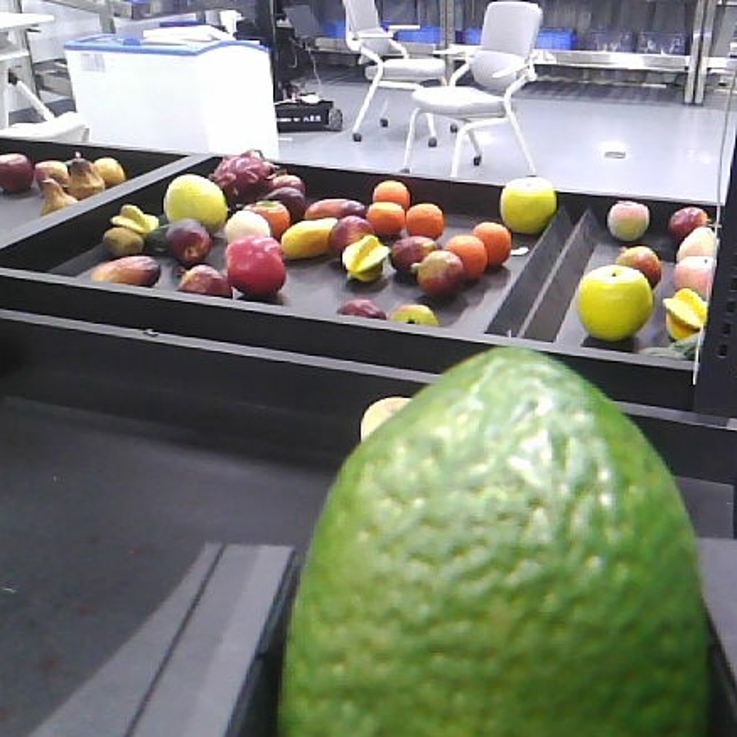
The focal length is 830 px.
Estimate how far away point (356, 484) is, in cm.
10.2
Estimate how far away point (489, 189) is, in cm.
170.4
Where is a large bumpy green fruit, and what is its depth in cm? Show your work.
Location: (503, 574)
Endpoints: (301, 577), (699, 577)
Apparent span = 699 - 301 = 398 px
Real span ≈ 4.7 cm
Distance = focal length * real span / apparent span = 830 * 4.7 / 398 = 9.8 cm
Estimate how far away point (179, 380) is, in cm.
106.9
